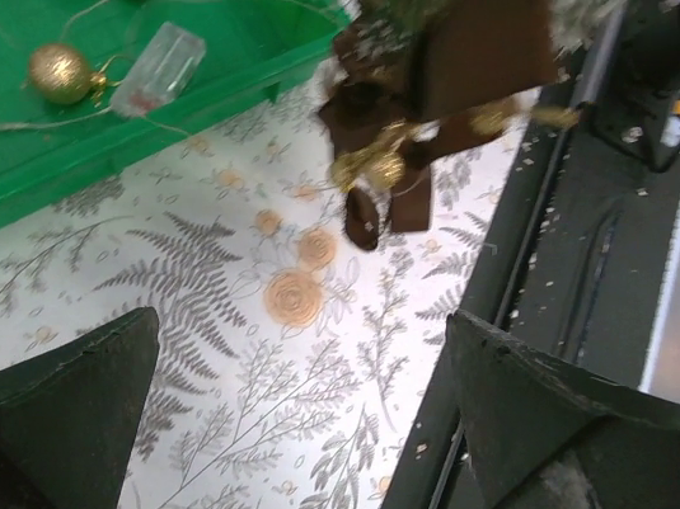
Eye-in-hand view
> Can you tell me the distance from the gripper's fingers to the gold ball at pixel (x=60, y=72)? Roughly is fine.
roughly 26 cm
